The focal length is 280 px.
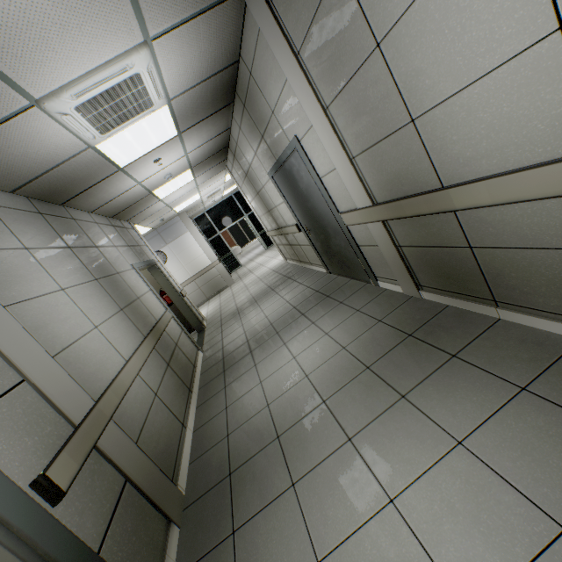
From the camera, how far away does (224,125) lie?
16.3 feet

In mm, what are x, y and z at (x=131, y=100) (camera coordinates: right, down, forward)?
(-1459, -1758, 2738)

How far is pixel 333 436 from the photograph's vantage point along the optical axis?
2119 mm

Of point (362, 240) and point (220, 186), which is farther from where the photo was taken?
point (220, 186)

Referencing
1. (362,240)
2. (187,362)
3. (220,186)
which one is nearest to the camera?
(362,240)

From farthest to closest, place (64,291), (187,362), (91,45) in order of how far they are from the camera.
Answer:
(187,362), (64,291), (91,45)

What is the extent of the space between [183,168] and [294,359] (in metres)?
4.59

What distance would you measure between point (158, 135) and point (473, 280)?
4.12 meters

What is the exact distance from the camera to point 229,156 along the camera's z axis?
6.97 metres

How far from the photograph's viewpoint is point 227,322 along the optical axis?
664 cm

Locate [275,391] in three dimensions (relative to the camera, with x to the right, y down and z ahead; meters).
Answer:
(-0.06, 1.21, 3.07)

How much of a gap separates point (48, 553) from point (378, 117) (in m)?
3.16

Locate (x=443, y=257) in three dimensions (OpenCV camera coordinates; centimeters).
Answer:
(136, -20, 237)

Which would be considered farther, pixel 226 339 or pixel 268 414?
pixel 226 339

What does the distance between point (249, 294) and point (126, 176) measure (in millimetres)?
4285

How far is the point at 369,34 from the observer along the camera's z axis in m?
1.72

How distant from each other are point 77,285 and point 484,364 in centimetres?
386

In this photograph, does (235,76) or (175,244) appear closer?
(235,76)

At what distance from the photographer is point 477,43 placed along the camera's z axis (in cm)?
128

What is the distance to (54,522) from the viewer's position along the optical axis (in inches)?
56.6

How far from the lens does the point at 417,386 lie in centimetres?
208

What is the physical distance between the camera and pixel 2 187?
2.86 metres

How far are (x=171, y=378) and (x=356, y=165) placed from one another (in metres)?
3.41
